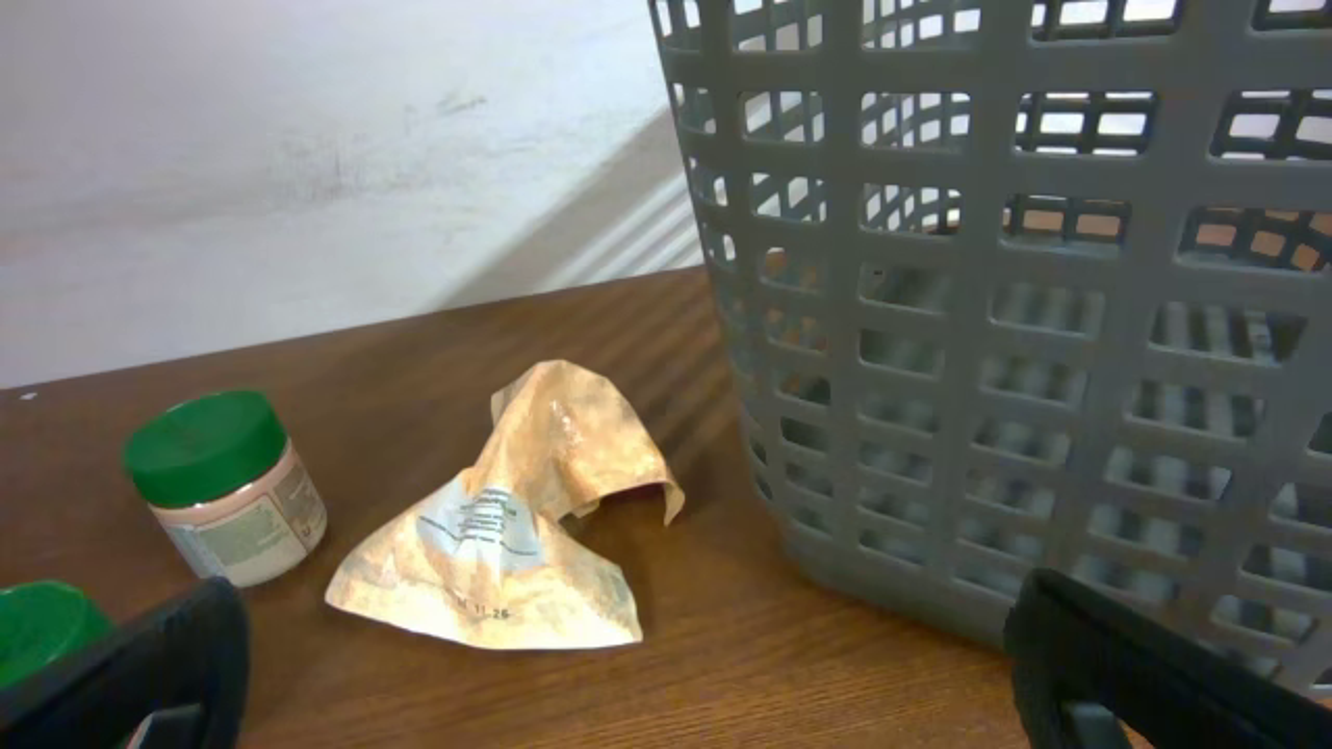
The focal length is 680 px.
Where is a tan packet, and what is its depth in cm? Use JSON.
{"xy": [469, 573], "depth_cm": 27.8}
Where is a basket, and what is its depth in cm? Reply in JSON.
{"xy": [1010, 179], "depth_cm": 15.3}
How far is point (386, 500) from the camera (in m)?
0.40
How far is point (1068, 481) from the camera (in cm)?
19.9
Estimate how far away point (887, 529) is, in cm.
25.7
